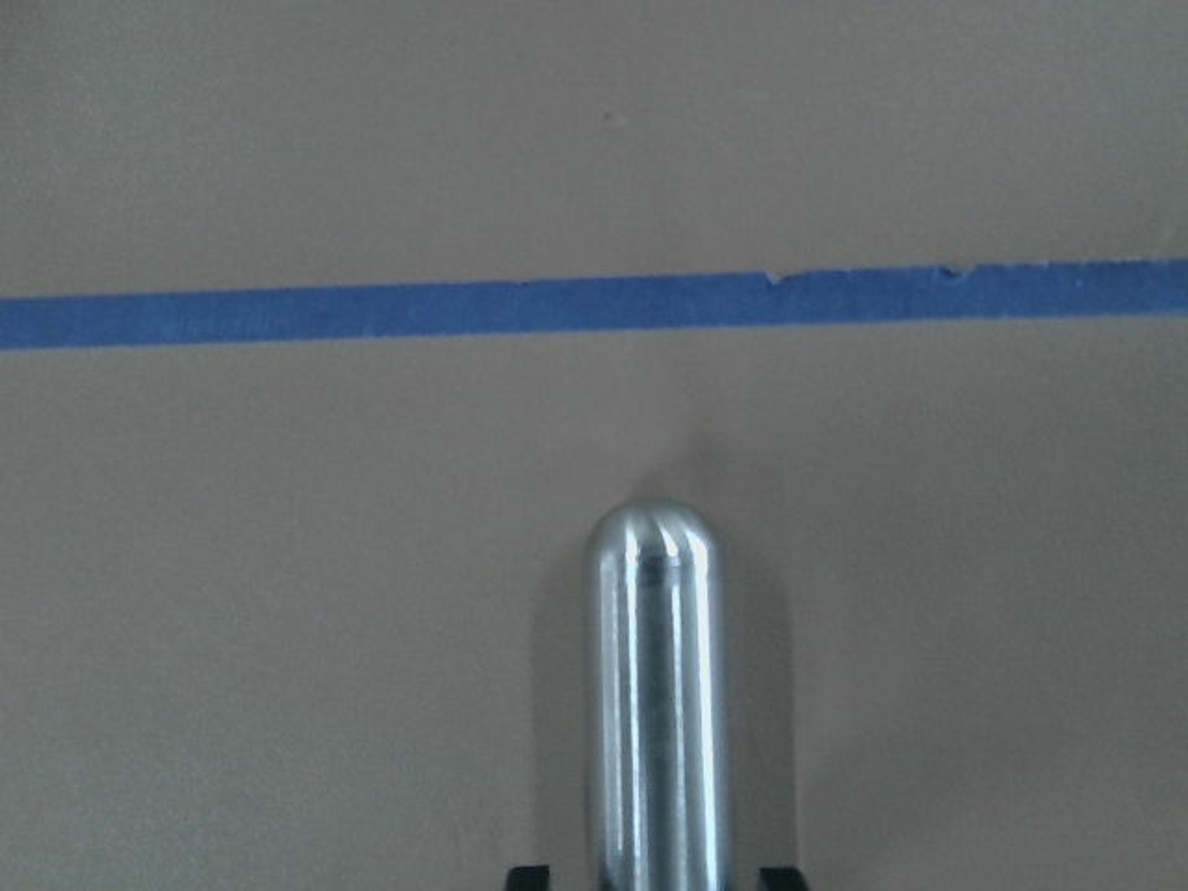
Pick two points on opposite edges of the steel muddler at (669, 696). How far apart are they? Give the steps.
True size: about 2.4 cm
Edge pixels: (594, 698), (724, 695)
Size in the image = sqrt((724 - 594)^2 + (698 - 695)^2) = 130 px
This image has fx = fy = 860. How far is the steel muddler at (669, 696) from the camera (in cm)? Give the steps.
Distance from the camera = focal length * true size / size in the image = 860 * 2.4 / 130 = 15.9 cm
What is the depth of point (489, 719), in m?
0.167
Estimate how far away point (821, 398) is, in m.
0.160
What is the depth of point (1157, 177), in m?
0.155
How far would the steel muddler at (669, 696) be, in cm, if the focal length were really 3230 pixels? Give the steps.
Distance from the camera = focal length * true size / size in the image = 3230 * 2.4 / 130 = 59.6 cm
